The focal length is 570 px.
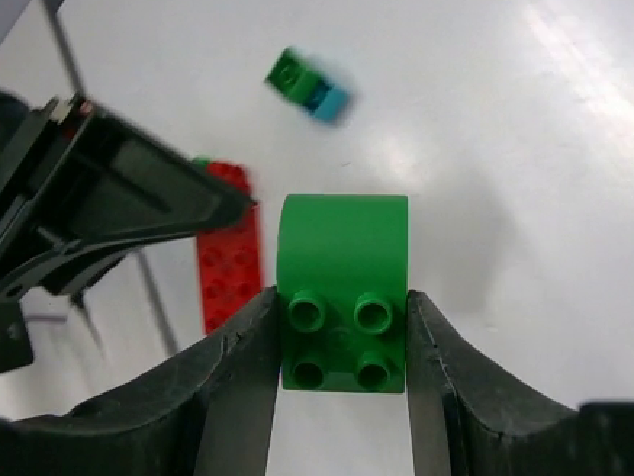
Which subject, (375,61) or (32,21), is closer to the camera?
(375,61)

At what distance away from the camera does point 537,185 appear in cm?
36.1

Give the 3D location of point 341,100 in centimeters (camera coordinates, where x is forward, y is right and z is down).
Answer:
(45.3, 2.0, -10.9)

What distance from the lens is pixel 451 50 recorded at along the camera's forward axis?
40.4 centimetres

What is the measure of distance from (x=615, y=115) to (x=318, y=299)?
0.288 m

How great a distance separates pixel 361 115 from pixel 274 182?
0.099 meters

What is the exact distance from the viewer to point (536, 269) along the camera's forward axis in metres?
0.358

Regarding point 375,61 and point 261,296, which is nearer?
point 261,296

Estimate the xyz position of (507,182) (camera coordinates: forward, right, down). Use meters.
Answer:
(0.373, 0.128, -0.038)

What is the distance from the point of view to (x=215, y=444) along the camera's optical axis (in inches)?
3.30

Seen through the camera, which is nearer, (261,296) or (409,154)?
(261,296)

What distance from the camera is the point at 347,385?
14.2cm

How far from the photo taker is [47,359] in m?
0.705

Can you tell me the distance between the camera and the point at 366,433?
426 millimetres

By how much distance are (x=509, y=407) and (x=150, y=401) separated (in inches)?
1.91

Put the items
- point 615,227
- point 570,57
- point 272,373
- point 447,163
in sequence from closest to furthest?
point 272,373 < point 615,227 < point 570,57 < point 447,163

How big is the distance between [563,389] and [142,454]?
0.340 metres

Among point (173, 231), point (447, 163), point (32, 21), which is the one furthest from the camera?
point (32, 21)

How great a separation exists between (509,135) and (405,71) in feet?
0.327

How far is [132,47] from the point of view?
635 mm

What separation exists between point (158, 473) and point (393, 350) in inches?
3.25

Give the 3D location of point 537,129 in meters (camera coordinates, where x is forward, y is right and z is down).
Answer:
(0.363, 0.145, -0.071)

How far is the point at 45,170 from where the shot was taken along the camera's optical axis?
0.267 metres
